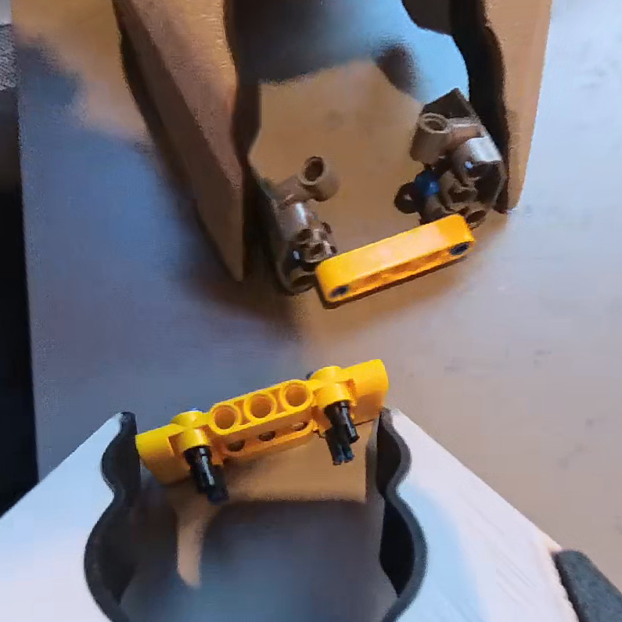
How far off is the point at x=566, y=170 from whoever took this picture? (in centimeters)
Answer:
19.2 cm
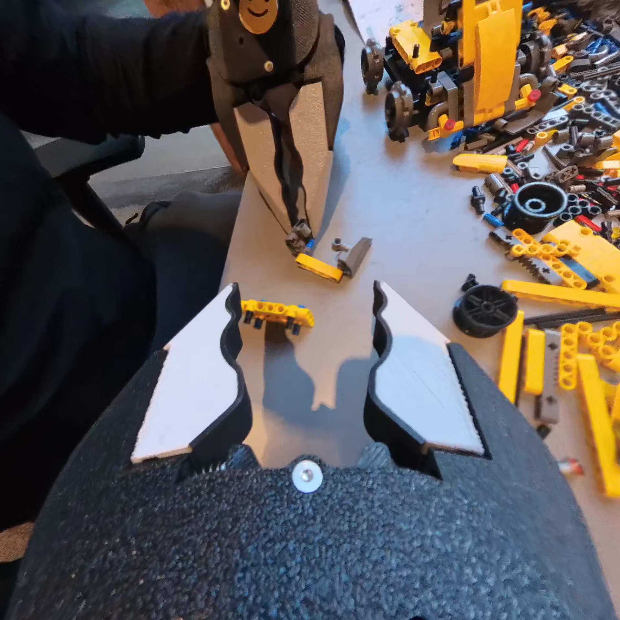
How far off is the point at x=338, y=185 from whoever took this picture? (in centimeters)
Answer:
24.8 cm
